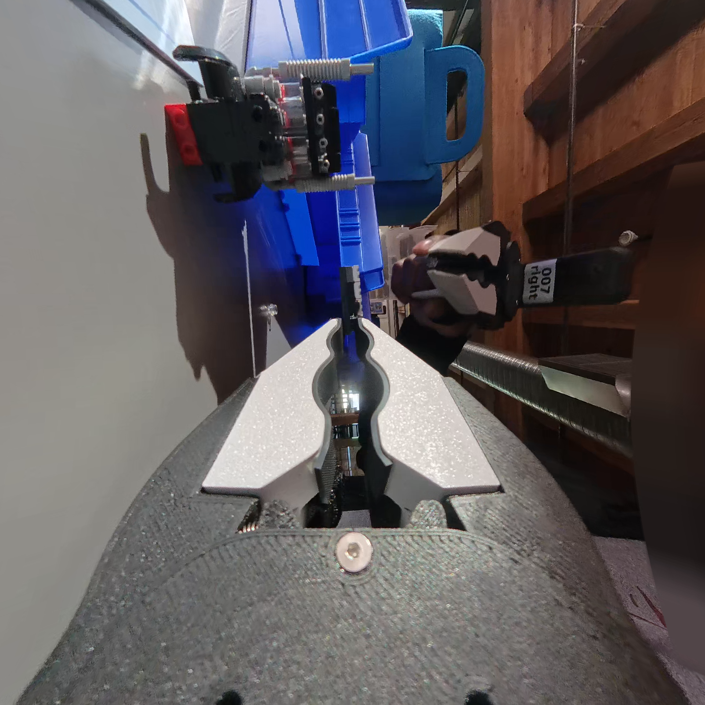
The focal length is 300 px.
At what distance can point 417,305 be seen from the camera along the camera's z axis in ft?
0.997

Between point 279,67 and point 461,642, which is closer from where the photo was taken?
point 461,642

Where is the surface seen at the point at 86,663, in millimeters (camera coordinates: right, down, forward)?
(-36, 42, 40)

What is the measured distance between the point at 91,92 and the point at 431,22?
28.16 inches

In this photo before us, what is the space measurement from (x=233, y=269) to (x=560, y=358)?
2.701 metres

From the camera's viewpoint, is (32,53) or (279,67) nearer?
(32,53)

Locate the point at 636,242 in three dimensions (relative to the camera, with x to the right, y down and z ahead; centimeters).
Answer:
(247.5, -95.5, 257.8)

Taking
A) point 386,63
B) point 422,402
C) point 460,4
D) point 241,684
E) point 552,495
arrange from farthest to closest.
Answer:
point 460,4, point 386,63, point 422,402, point 552,495, point 241,684

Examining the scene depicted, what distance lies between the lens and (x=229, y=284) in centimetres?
13.5

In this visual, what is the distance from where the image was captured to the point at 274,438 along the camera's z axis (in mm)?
75

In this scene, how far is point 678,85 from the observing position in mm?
2177

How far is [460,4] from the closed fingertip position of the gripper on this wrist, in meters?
5.980

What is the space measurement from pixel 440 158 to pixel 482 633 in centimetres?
66.5

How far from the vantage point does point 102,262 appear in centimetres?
6.4

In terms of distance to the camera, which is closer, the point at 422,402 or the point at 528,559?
the point at 528,559

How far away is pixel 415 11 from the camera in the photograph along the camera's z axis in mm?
517

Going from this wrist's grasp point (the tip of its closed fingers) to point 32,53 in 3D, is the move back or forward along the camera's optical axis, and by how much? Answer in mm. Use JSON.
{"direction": "back", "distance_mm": 100}

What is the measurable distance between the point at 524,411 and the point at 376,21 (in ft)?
14.455

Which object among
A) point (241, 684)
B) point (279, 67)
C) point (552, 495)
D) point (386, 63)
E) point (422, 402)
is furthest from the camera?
point (386, 63)

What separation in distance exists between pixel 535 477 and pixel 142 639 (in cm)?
7.6

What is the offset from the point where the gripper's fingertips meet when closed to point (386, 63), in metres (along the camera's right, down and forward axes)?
(0.059, -0.490, 0.366)

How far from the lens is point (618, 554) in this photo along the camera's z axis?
0.217 metres

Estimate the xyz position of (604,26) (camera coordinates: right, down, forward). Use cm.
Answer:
(208.0, -268.5, 243.7)

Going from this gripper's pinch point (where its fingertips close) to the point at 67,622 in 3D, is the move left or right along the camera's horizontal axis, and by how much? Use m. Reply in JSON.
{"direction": "left", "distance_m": 0.049}

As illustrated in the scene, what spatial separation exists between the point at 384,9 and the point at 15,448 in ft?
0.931

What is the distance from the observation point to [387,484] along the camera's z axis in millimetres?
73

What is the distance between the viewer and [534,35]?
3.375 m
